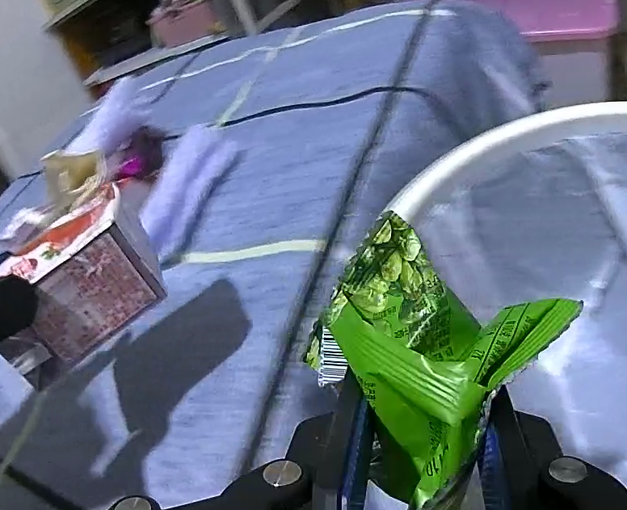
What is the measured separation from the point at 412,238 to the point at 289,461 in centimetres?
6.6

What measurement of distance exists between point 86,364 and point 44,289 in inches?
4.69

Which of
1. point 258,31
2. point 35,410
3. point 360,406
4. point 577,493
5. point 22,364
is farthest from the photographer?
point 258,31

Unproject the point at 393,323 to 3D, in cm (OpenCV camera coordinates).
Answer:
(1.8, 1.6, 11.4)

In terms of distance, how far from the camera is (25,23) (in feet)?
4.142

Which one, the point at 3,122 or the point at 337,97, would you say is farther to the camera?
the point at 3,122

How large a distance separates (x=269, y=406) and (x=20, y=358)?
99 mm

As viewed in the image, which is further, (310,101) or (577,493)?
(310,101)

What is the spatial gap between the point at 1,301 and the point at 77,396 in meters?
0.121

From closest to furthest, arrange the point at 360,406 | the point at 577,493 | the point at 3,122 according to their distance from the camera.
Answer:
1. the point at 577,493
2. the point at 360,406
3. the point at 3,122

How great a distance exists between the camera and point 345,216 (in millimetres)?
255

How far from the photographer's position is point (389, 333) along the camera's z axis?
11.1 centimetres

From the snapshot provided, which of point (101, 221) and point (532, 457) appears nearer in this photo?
point (532, 457)

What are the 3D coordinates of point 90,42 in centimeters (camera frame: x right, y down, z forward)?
(-77.5, -68.7, 144.0)

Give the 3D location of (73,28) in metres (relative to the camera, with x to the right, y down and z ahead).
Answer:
(-0.820, -0.715, 1.376)

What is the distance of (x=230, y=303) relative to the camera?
0.789ft

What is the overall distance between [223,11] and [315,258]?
1042mm

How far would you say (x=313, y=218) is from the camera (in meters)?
0.259

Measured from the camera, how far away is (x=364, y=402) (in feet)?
0.335

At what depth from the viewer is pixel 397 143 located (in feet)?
0.965

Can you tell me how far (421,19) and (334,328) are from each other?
0.397 metres

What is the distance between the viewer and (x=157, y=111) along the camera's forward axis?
528mm

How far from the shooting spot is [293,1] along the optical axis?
122.6cm
